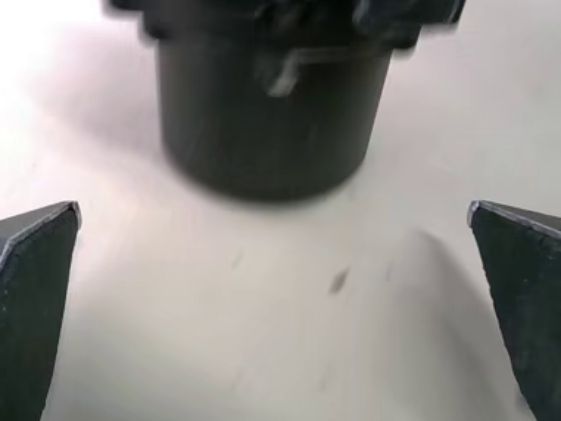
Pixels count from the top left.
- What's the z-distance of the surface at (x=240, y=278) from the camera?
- 4.3in.
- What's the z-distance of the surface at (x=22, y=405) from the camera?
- 2.9in.
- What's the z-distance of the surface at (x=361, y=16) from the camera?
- 2.8in.
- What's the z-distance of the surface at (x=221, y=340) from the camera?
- 4.0in.
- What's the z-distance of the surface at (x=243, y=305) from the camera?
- 4.2in.
